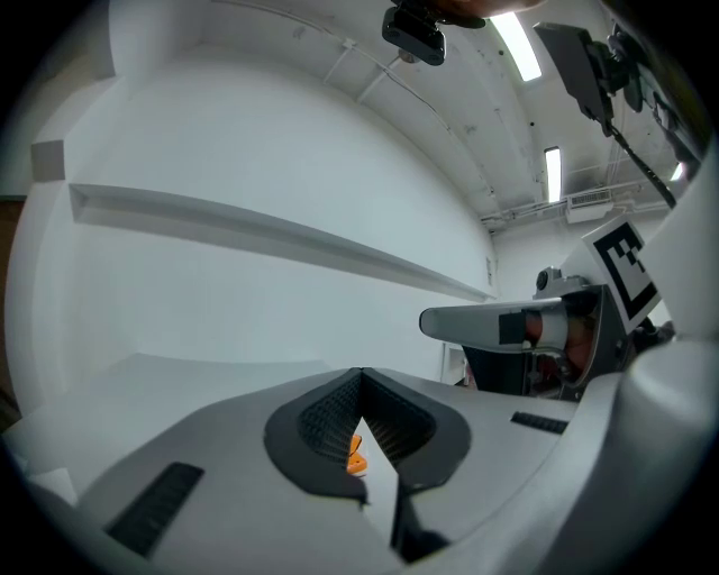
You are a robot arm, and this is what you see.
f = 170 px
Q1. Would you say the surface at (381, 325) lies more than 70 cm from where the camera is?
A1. yes

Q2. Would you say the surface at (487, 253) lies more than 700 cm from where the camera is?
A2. no

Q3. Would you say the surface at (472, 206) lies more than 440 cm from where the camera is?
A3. no

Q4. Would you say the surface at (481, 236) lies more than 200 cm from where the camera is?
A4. yes

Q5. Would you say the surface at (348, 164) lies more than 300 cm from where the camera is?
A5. no

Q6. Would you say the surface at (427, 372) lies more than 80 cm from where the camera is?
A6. yes

